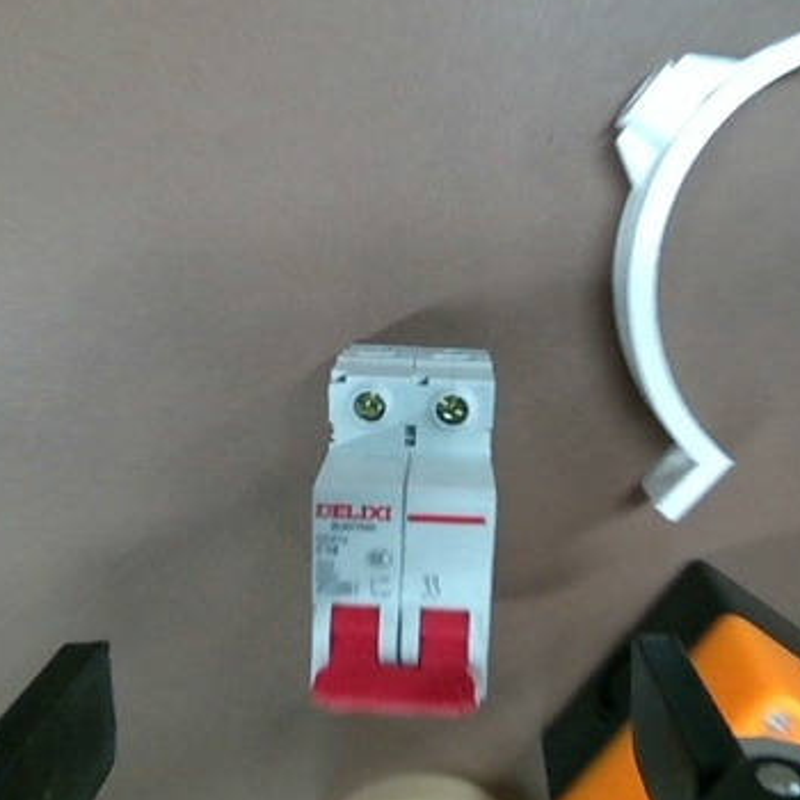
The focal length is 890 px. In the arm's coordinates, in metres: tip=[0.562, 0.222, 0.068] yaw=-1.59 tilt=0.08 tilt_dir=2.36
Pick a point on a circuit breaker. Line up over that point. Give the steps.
Circuit breaker: at (405, 522)
Spot straight below the gripper: (377, 630)
Offset right in the picture ≈ 0.007 m
Offset up in the picture ≈ 0.021 m
Picture right, in the arm's axes = (cos(yaw), sin(yaw)) = (cos(-1.59), sin(-1.59)) = (-0.019, -1.000)
Picture up, in the arm's axes = (-sin(yaw), cos(yaw)) = (1.000, -0.019)
Move = offset right * picture right + offset up * picture up = 0.007 * (-0.019, -1.000) + 0.021 * (1.000, -0.019) = (0.021, -0.007) m
Goal = tip + move = (0.562, 0.222) + (0.021, -0.007) = (0.583, 0.215) m
Length of the move = sqrt(0.021^2 + (-0.007)^2) = 0.022 m
Lined up before moving (within 0.02 m)? 0.022 >= 0.02, so no
